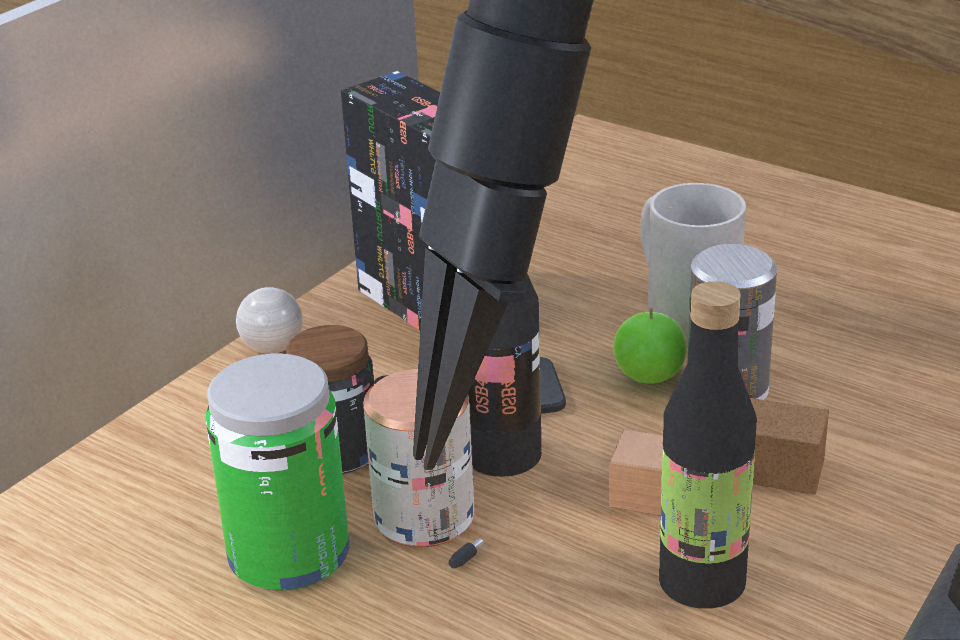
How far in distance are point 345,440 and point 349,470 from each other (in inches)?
1.12

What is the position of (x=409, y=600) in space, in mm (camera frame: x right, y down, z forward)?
(-49, 193, 1110)

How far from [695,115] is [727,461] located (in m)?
2.78

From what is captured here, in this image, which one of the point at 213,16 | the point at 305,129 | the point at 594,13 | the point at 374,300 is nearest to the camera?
the point at 374,300

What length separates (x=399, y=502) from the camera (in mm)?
1135

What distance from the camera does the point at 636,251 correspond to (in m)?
1.51

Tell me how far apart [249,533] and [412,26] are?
0.92 m

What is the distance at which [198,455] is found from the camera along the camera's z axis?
4.143 ft

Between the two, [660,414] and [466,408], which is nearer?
[466,408]

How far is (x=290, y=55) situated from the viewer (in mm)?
1714

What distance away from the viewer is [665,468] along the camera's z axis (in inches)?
41.61

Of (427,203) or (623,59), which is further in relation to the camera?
(623,59)

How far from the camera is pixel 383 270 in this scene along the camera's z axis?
55.87 inches

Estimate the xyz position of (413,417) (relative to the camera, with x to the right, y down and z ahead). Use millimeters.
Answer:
(-46, 67, 1105)

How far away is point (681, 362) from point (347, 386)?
286 mm

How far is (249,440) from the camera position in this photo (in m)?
1.05

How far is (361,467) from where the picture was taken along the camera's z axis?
1242mm
